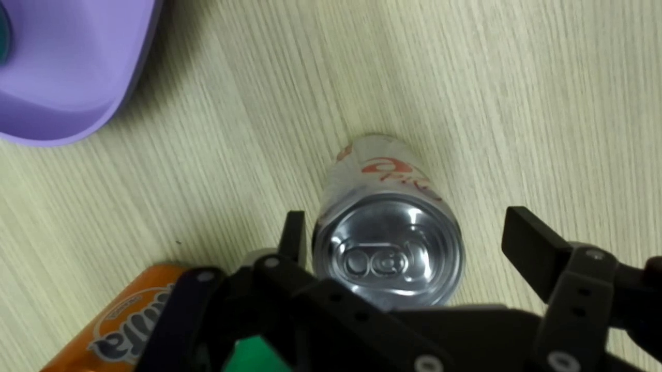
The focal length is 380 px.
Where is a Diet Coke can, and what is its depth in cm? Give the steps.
Position in the image: (385, 227)
Edges: (320, 207), (462, 240)
Size in pixels = √((462 − 320)² + (240 − 207)²) = 146 px
True size ≈ 5.4 cm
Distance from the camera = focal length × true size ÷ size in pixels = 380 × 5.4 ÷ 146 = 14.1 cm
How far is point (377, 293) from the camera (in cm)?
13.5
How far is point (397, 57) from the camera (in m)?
0.216
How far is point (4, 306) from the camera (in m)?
0.282
